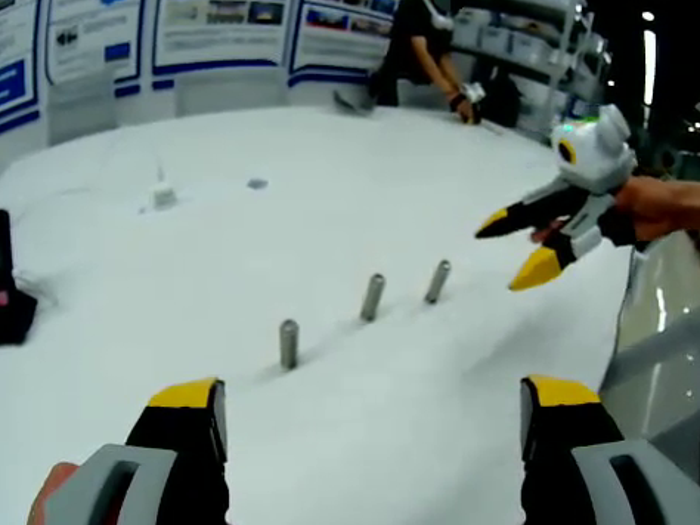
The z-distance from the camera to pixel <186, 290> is 319 millimetres.
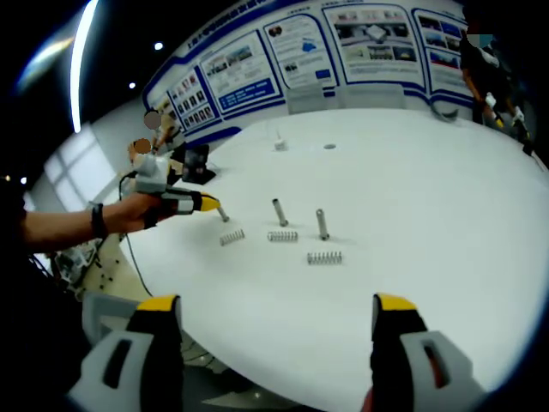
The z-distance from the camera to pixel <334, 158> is 468 millimetres.
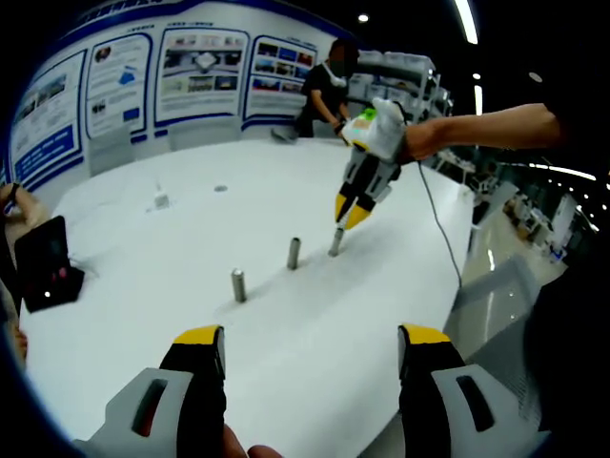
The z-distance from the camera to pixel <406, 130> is 251 millimetres.
